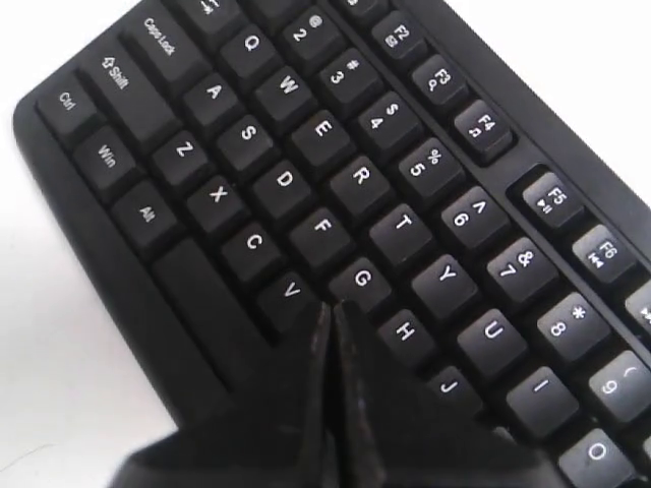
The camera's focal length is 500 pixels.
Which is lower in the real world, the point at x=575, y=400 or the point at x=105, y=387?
The point at x=105, y=387

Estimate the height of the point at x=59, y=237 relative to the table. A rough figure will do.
Approximately 0 inches

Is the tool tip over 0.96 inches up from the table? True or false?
True

